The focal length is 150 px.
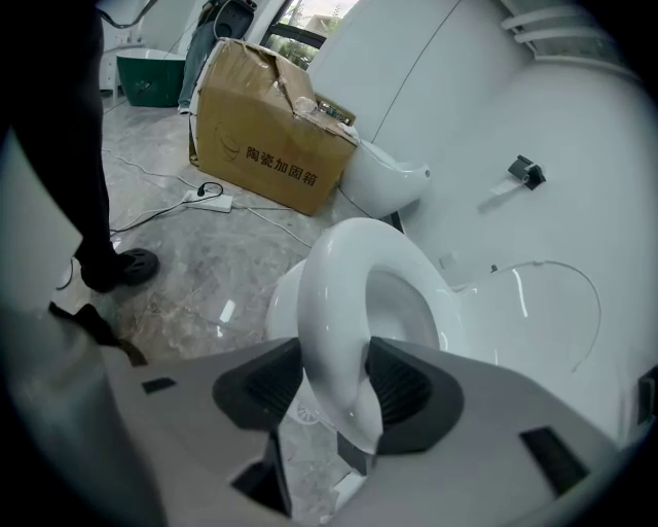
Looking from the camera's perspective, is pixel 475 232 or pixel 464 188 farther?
pixel 464 188

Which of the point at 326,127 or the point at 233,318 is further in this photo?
the point at 326,127

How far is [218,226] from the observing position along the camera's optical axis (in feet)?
1.92

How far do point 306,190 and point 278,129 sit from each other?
32.5 cm

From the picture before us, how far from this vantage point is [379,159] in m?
0.97

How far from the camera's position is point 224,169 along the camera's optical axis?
0.65m

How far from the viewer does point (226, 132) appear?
50.2 cm

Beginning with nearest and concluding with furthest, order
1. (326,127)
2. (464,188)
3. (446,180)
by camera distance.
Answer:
(326,127)
(464,188)
(446,180)

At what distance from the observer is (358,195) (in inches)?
47.98

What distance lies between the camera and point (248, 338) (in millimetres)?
460

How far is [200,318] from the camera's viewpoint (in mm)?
412

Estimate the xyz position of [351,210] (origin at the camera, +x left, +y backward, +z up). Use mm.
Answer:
(-157, -1211, 409)

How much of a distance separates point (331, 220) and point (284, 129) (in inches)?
23.53

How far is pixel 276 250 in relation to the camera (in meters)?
0.69

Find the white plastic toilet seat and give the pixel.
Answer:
[339,273]

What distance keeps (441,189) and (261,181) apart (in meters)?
1.35

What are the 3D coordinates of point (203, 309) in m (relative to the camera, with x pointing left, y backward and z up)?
(0.440, -0.428, -0.165)

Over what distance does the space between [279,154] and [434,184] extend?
1.32 metres
